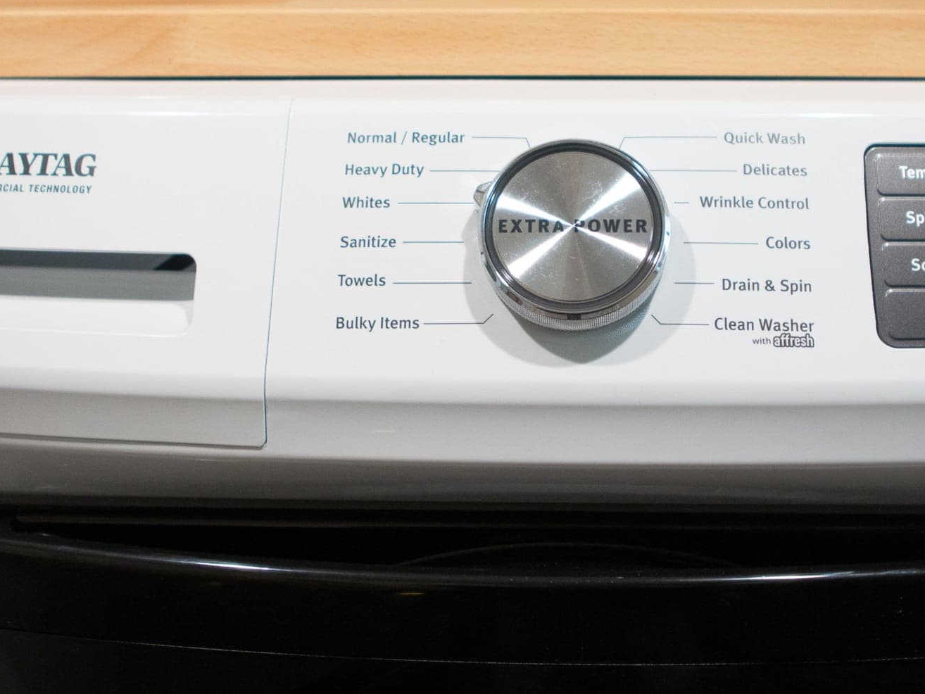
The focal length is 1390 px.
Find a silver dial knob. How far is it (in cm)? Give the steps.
Position in the image: (572, 234)
Opposite edges: (479, 210), (666, 255)
Size in pixels = √((666 - 479)² + (255 - 210)²) = 192 px
True size ≈ 7.1 cm
Depth = focal length × true size / size in pixels = 1390 × 7.1 / 192 = 51.4 cm
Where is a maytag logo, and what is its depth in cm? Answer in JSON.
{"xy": [30, 164], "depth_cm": 55.0}
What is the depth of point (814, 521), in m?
0.57
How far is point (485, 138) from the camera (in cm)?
54.7
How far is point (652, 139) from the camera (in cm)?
54.6
